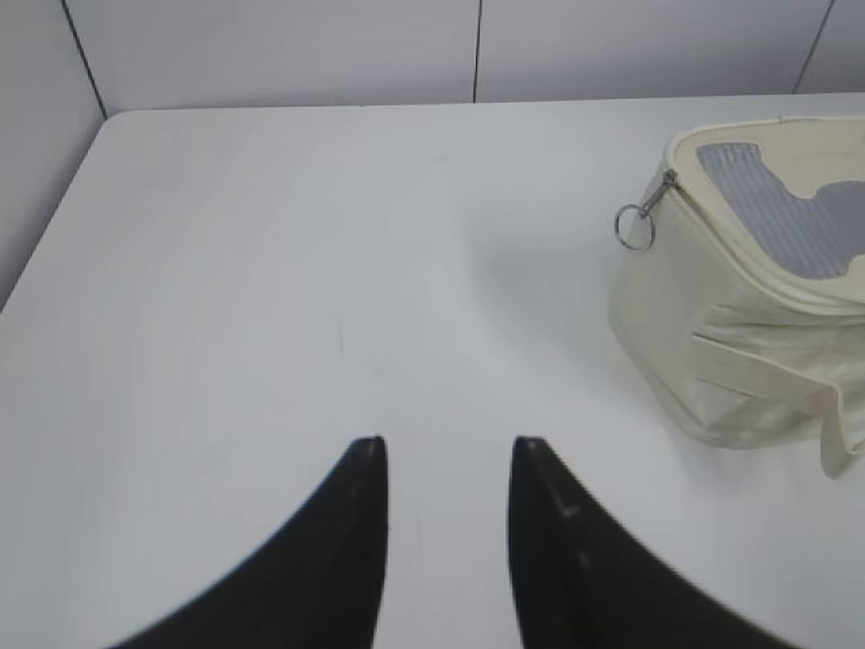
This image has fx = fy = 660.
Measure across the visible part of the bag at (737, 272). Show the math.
Physical size ≈ 19.5 cm
Edge pixels: (737, 125), (737, 446)
Size in the image = 446 - 125 = 321 px
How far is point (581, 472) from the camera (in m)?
0.401
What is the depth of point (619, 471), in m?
0.402
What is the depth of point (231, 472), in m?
0.397
